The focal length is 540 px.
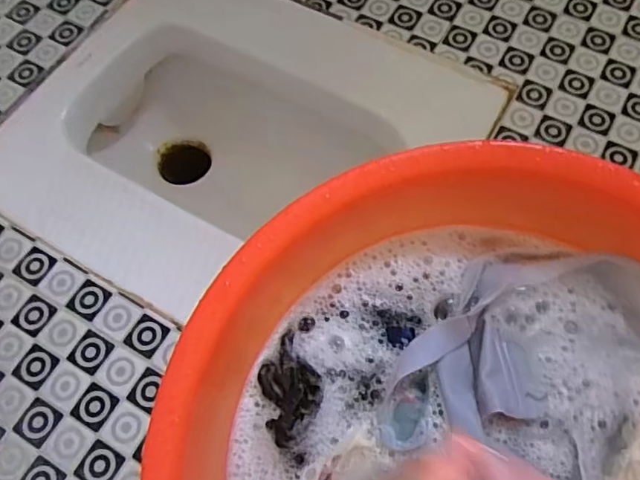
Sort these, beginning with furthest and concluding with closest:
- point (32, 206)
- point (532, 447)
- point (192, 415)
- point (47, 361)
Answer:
1. point (32, 206)
2. point (47, 361)
3. point (532, 447)
4. point (192, 415)

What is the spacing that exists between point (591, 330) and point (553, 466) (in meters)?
0.11

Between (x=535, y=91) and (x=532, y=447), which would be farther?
(x=535, y=91)

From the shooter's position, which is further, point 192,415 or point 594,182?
point 594,182

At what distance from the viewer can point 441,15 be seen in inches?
25.82

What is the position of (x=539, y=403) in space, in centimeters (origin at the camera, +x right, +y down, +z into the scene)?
(16.9, 12.6, 41.4)

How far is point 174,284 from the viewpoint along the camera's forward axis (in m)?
0.53

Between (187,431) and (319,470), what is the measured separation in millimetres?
110

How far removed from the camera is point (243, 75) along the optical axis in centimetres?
74.2

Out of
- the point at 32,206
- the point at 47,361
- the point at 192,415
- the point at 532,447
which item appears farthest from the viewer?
the point at 32,206

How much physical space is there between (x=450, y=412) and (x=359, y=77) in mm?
383

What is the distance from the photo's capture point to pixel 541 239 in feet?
1.54

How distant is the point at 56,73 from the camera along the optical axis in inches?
25.97

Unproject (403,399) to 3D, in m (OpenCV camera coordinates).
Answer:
(0.066, 0.124, 0.422)

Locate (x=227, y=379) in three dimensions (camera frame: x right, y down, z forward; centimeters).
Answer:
(-6.6, 9.9, 39.1)

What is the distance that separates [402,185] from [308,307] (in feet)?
0.42

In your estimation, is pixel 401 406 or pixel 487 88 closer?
pixel 401 406

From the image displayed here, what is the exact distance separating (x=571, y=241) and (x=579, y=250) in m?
0.01

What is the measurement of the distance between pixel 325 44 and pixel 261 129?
0.17m

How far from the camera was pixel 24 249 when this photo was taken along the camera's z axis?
561 mm

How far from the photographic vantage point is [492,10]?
0.65m

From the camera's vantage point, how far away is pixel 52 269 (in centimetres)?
55.0

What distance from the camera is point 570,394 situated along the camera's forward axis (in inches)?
16.39
